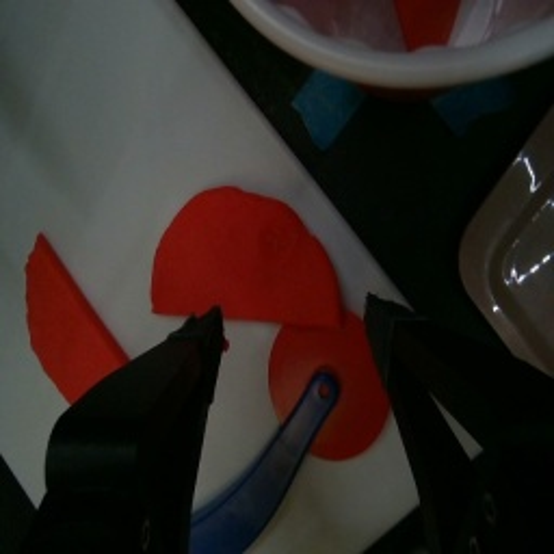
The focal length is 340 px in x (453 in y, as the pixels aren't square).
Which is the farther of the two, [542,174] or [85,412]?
[542,174]

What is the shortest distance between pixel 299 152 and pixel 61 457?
12.8 cm

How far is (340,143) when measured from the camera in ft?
0.50

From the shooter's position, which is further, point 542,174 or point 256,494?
point 256,494

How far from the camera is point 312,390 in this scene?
16.6 centimetres

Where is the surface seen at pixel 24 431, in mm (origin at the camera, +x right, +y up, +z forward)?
(-187, -86, 250)

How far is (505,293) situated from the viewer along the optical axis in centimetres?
13.7

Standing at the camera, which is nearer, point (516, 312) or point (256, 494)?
point (516, 312)

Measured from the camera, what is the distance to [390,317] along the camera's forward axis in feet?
0.39

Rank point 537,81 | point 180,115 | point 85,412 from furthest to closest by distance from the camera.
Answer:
1. point 180,115
2. point 537,81
3. point 85,412

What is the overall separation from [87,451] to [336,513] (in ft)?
0.46

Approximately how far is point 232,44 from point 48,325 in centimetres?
17.9

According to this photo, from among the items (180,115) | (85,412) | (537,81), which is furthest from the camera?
(180,115)

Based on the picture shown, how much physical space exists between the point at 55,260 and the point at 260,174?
0.479 feet

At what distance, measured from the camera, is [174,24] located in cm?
17.3

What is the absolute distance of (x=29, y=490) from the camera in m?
0.26

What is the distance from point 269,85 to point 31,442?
0.26m

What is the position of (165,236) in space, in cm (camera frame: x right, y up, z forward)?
(-6.2, 1.7, 18.8)

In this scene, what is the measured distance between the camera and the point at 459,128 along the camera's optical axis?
137 millimetres

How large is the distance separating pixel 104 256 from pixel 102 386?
0.445 ft

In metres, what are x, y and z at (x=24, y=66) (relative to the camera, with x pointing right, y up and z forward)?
(-0.157, 0.099, 0.210)

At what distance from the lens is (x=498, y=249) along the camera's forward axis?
13.6 cm

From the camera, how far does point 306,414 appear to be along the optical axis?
0.17 meters
